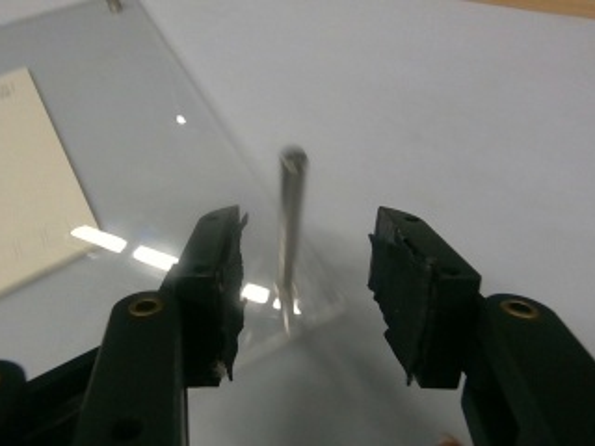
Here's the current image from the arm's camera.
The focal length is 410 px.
depth from camera for the steel corner pin at (289, 231)
=> 158 millimeters
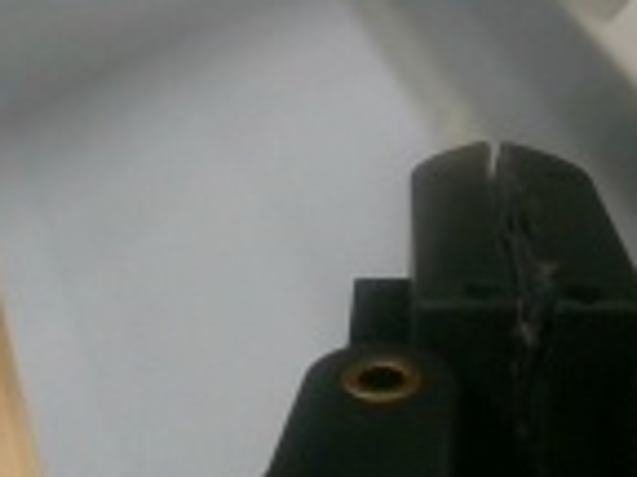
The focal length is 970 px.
depth from camera for the spot at (404, 377)
=> 74 millimeters
